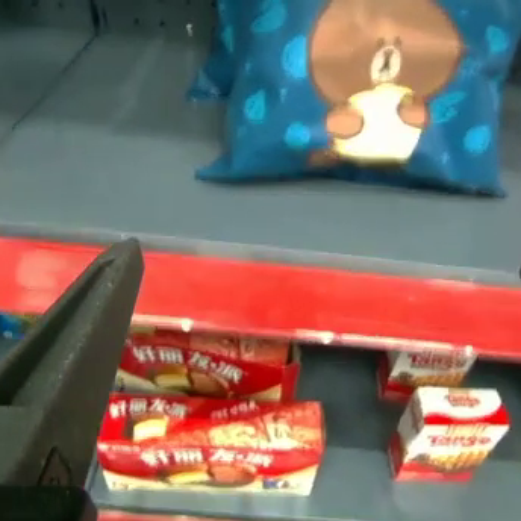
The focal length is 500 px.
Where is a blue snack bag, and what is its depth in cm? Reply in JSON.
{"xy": [371, 76], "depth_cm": 29.3}
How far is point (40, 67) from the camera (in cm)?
40.8
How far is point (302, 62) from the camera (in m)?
0.281
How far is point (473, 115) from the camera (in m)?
0.306
